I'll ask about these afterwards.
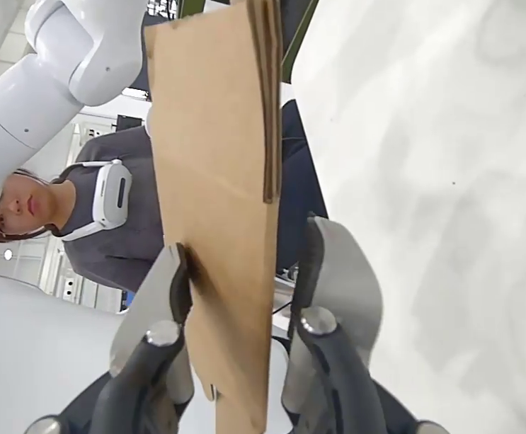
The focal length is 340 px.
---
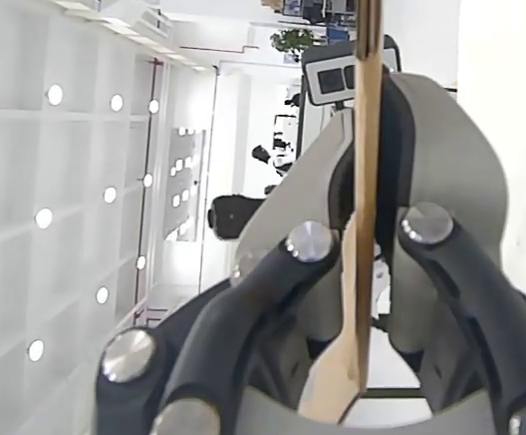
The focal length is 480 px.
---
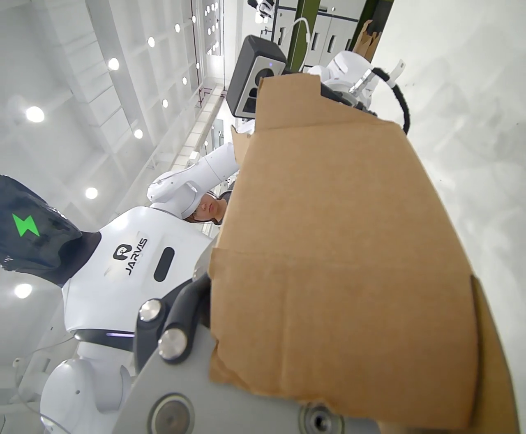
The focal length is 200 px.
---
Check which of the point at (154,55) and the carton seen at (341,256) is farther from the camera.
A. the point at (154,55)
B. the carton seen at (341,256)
A.
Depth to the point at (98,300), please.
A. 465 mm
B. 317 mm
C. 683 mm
B.
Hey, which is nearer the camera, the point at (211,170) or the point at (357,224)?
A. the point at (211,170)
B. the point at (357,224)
B.
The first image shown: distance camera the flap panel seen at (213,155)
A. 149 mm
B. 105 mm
B.
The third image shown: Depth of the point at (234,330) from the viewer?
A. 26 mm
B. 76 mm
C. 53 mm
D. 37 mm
C.
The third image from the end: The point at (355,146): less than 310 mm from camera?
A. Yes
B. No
B.
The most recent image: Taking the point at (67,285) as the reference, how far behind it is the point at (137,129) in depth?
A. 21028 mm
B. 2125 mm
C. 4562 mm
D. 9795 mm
C.
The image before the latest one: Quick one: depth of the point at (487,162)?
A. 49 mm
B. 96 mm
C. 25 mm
B.
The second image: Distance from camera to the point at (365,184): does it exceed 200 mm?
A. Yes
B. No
B.
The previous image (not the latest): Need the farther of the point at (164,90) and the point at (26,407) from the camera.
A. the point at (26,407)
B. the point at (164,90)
B.
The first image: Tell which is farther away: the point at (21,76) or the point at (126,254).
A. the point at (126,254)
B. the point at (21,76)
A.
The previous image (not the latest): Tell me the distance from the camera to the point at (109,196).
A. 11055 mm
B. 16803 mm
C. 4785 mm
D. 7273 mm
D.
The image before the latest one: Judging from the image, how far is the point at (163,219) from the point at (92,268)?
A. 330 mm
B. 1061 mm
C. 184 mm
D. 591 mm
B.
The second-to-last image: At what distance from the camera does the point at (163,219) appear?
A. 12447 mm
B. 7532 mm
B.
